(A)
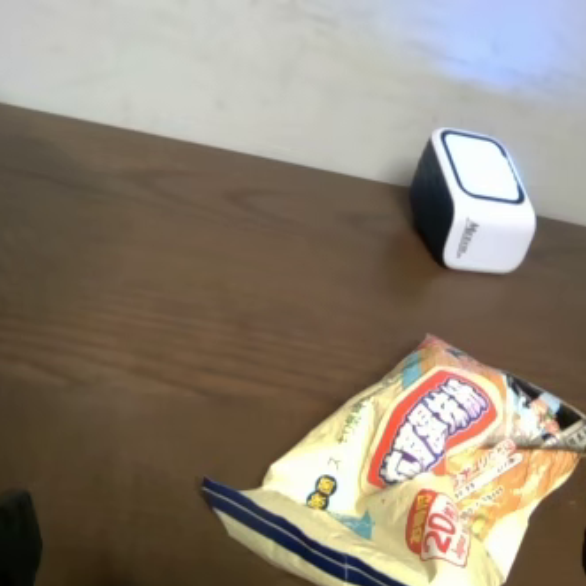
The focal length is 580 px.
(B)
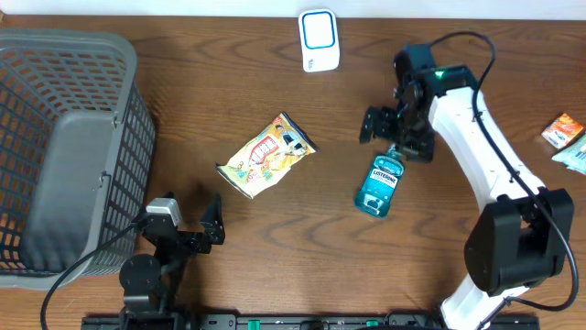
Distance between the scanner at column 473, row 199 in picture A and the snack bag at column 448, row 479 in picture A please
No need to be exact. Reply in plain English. It's about 29 cm.
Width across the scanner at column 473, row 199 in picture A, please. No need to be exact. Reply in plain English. Somewhere near 11 cm.
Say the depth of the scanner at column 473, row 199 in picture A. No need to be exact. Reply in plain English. Maybe 49 cm.
